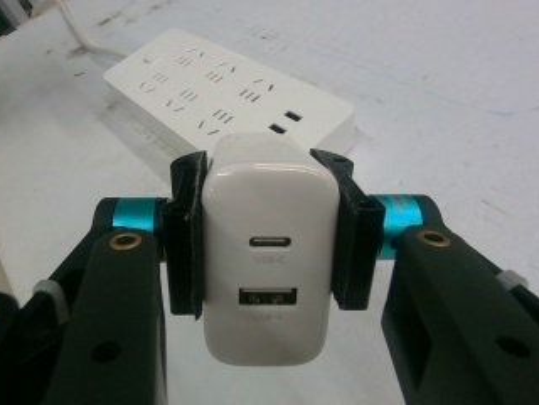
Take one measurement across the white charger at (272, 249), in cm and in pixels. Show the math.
Actual size ≈ 3.2 cm
Edge pixels: (205, 247), (332, 252)
Apparent size = sqrt((332 - 205)^2 + (252 - 247)^2) = 127 px
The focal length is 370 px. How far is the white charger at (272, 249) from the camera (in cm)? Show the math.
Distance = focal length * actual size / apparent size = 370 * 3.2 / 127 = 9.3 cm
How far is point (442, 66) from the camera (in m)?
0.269
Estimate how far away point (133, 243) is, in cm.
7.7
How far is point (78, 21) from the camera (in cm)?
49.8
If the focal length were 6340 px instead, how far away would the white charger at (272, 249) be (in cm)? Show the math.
Distance = focal length * actual size / apparent size = 6340 * 3.2 / 127 = 159.7 cm
